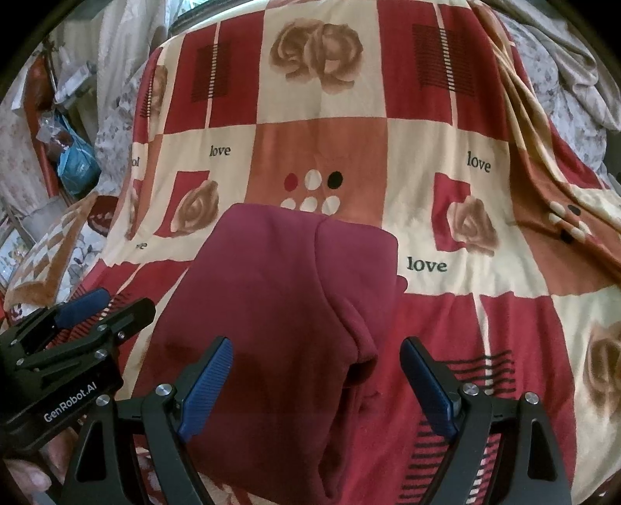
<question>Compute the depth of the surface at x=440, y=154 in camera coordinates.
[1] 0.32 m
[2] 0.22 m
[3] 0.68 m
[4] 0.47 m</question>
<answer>1</answer>
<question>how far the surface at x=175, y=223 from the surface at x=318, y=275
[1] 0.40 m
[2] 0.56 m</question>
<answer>1</answer>
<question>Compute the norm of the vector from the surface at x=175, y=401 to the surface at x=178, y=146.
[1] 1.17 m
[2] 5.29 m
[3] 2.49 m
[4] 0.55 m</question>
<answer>4</answer>
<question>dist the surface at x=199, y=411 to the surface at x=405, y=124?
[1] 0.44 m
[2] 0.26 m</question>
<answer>1</answer>
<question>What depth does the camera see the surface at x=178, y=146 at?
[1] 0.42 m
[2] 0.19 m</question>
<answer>1</answer>
